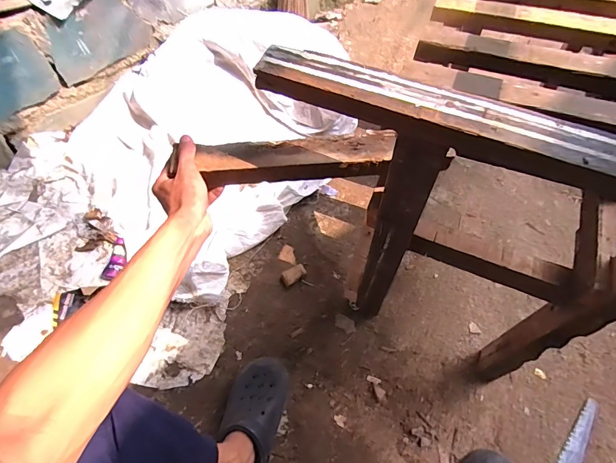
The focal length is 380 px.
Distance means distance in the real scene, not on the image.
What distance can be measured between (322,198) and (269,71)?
0.630m

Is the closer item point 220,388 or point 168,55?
point 220,388

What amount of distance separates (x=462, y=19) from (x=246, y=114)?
2.087 ft

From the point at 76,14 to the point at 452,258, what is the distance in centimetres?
112.9

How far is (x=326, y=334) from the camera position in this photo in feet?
2.878

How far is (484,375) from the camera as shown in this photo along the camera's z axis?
80.0cm

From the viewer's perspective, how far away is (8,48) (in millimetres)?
957

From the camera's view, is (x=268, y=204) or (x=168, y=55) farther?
(x=168, y=55)

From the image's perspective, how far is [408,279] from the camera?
0.938 meters

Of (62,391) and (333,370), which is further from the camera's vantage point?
(333,370)

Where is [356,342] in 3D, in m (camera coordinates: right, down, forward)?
(0.108, 0.248, 0.863)

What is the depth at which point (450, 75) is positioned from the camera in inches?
25.37

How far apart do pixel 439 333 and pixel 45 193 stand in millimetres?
1121

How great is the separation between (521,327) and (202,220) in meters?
0.579

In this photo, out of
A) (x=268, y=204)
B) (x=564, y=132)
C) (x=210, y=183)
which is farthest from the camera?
(x=268, y=204)

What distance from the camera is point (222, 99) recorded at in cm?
114.8

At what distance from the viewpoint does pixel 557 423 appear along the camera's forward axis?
769 millimetres

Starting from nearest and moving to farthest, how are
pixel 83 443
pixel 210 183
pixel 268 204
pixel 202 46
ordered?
pixel 83 443, pixel 210 183, pixel 268 204, pixel 202 46

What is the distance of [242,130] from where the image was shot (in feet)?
3.838

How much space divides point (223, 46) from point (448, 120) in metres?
0.970

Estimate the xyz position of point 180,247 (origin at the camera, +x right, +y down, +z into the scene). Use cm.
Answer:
(-14.6, 1.8, 43.5)

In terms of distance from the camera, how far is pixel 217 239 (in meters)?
0.924

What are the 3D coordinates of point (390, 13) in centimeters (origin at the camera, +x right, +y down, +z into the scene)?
(32.7, -86.1, 151.3)
